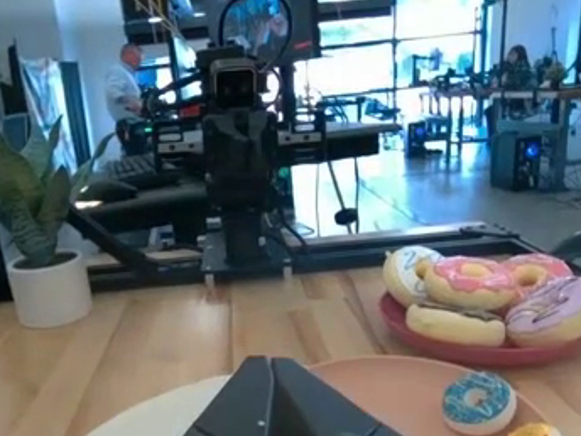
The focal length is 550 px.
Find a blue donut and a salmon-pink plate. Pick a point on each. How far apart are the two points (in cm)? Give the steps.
Blue donut: at (480, 394), depth ≈ 37.7 cm
Salmon-pink plate: at (505, 357), depth ≈ 45.2 cm
Difference in the image plane ≈ 5.8 cm
Depth difference = 45.2 − 37.7 = 7.5 cm
Straight-line distance = √(difference in the image plane² + depth difference²) = √(5.8² + 7.5²) = 9.5 cm
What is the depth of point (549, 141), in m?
4.20
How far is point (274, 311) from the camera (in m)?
0.63
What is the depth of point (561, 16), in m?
4.18
